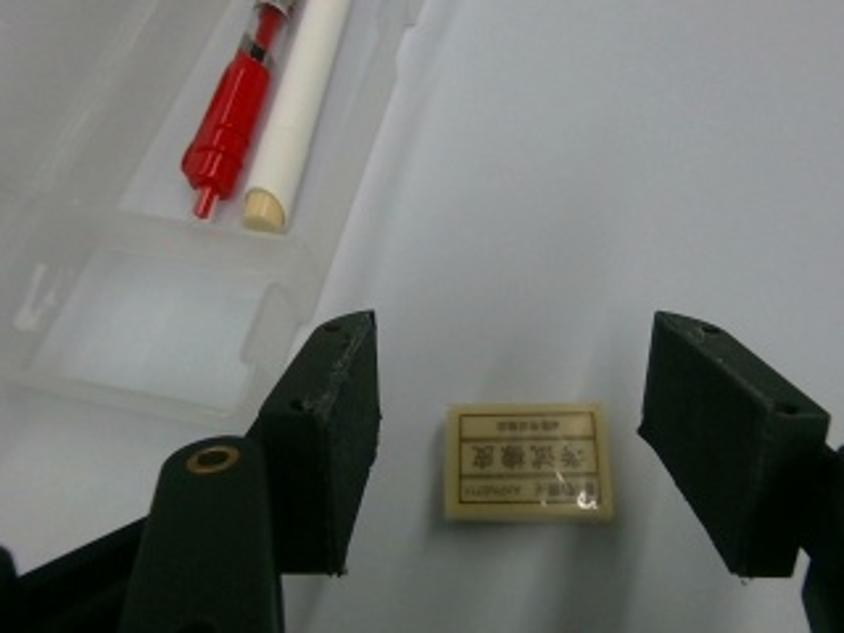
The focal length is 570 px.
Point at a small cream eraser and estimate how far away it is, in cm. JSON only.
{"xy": [528, 468], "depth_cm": 11.5}
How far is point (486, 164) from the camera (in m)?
0.158
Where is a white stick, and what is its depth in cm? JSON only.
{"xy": [291, 122], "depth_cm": 15.6}
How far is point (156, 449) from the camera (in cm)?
13.1
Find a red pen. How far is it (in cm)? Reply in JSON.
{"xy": [217, 149], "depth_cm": 15.5}
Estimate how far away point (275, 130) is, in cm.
15.4
